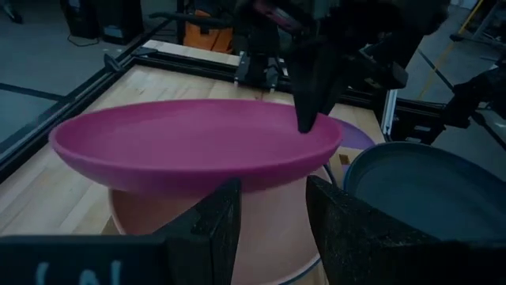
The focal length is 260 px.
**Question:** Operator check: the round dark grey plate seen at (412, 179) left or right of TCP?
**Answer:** right

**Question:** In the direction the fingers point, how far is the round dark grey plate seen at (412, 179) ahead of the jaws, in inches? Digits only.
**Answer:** 5.5

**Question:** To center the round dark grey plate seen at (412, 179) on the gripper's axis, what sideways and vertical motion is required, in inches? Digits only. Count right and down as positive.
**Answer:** (6.0, 2.7)

